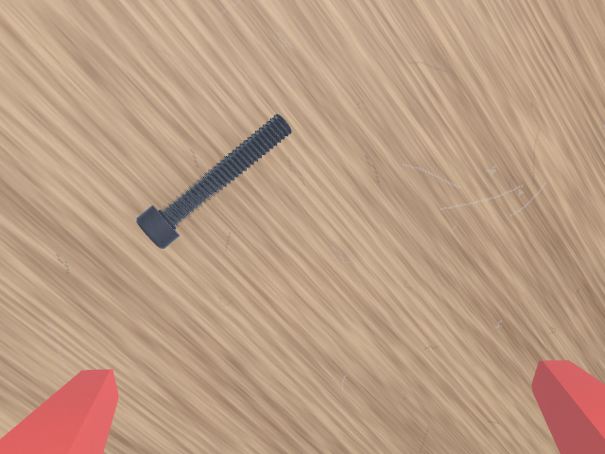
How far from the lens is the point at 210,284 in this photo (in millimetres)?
170

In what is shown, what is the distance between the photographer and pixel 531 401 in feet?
0.76

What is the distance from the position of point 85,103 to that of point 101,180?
0.02 metres

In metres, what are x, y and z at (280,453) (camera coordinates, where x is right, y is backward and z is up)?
(-0.008, -0.191, -0.084)

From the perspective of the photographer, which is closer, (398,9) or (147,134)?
(147,134)

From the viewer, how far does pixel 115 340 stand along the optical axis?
0.535 ft

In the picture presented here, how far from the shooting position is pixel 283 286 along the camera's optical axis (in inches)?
7.06

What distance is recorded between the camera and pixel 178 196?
0.530 feet

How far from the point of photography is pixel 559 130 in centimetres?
20.9

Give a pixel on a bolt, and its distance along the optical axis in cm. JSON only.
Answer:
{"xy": [212, 183], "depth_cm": 15.6}

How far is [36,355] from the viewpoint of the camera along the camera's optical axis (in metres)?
0.16

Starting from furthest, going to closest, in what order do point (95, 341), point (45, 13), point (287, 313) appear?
point (287, 313) > point (95, 341) > point (45, 13)

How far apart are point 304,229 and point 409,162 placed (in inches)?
1.83

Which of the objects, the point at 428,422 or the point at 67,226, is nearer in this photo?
the point at 67,226

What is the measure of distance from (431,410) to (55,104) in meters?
0.18

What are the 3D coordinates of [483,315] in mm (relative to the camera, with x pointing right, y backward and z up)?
(75, -212, -37)

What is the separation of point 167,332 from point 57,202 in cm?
5.3

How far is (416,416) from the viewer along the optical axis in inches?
8.26
